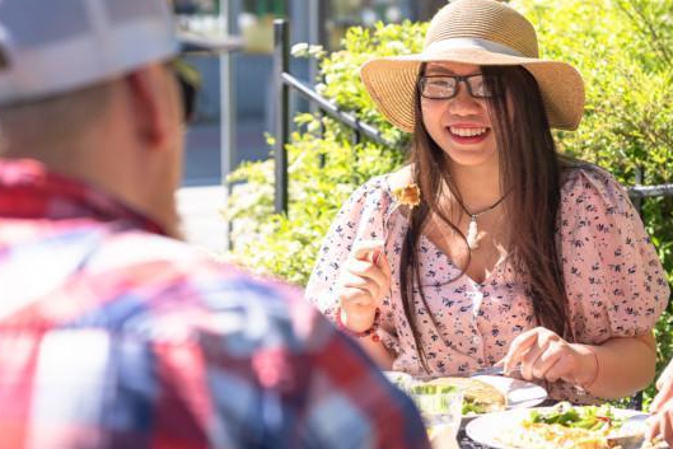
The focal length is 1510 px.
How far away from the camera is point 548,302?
3.64 meters

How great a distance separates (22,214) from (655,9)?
402 cm

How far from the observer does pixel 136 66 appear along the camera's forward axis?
1360mm

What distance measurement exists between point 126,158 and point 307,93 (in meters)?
4.14

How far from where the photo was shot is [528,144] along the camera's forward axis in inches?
149

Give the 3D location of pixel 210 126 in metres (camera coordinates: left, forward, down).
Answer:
(1.91, 23.01, -1.49)

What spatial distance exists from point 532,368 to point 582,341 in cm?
44

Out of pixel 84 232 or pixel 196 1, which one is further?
pixel 196 1

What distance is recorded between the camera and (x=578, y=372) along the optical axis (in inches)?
133

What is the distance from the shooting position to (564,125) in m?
4.00

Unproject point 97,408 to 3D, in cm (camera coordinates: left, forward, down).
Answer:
(19, 119, 14)

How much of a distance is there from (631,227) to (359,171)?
1.77 meters

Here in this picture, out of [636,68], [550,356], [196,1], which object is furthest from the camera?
[196,1]

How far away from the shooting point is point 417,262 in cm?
377

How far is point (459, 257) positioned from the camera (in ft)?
12.3

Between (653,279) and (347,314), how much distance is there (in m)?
0.77

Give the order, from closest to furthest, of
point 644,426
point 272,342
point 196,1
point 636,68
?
point 272,342
point 644,426
point 636,68
point 196,1

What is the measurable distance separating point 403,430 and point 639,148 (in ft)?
11.1

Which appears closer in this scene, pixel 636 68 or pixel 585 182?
pixel 585 182

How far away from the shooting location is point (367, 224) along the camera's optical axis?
12.5 ft

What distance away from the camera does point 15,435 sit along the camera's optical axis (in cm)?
120

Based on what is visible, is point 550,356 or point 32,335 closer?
point 32,335

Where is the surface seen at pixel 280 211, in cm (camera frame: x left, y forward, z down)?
(21, 572, -5)
